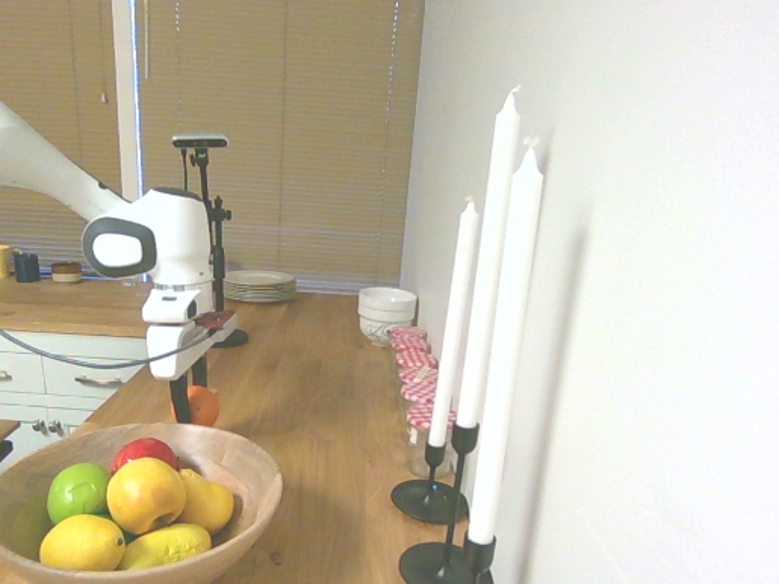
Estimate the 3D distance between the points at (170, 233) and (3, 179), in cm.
25.4
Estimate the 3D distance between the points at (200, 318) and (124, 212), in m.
0.18
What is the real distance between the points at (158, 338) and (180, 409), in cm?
13.6
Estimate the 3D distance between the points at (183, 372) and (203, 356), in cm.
8.7
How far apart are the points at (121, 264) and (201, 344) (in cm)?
17.5
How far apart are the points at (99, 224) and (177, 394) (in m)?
0.26
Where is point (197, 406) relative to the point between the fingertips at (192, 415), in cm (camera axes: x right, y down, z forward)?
0.2, -1.2, 2.9
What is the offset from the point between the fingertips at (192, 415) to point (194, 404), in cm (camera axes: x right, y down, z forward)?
-0.3, -1.5, 2.9
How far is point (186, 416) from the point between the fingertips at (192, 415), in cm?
4.5
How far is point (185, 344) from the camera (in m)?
0.85
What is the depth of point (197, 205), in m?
0.83
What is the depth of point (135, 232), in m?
0.81
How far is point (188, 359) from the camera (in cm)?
86.7
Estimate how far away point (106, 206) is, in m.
0.93
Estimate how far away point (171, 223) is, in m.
0.81
